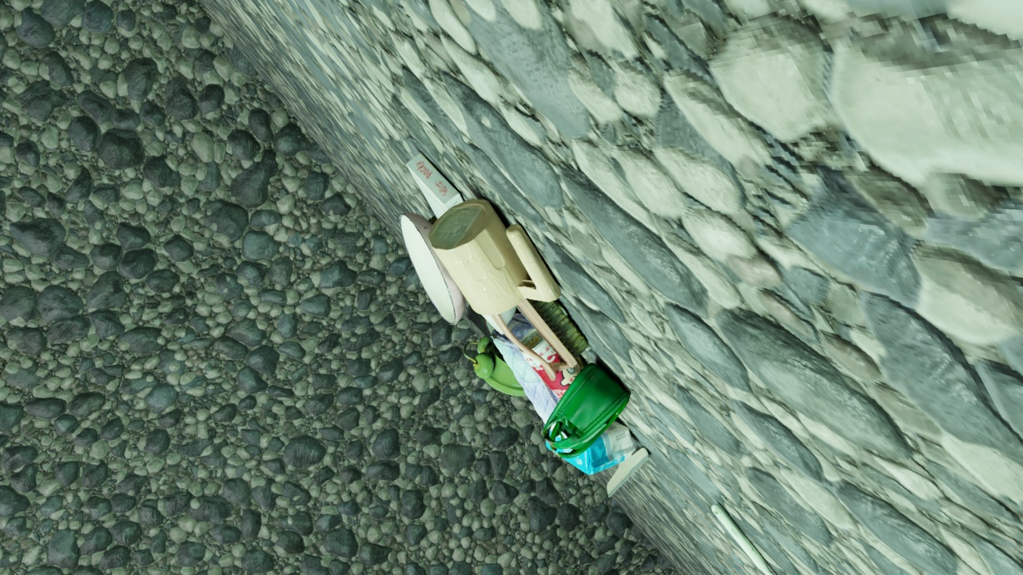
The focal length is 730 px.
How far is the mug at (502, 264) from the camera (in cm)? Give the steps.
Edges: (453, 206), (518, 306)
Actual size across the view ≈ 12.9 cm
Size in pixels = √((518 − 453)² + (306 − 206)²) = 119 px
Depth = focal length × actual size ÷ size in pixels = 730 × 12.9 ÷ 119 = 79.1 cm
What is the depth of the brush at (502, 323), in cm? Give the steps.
Edges: (497, 314), (585, 348)
Actual size across the view ≈ 11.3 cm
Size in pixels = √((585 − 497)² + (348 − 314)²) = 94 px
Depth = focal length × actual size ÷ size in pixels = 730 × 11.3 ÷ 94 = 87.8 cm
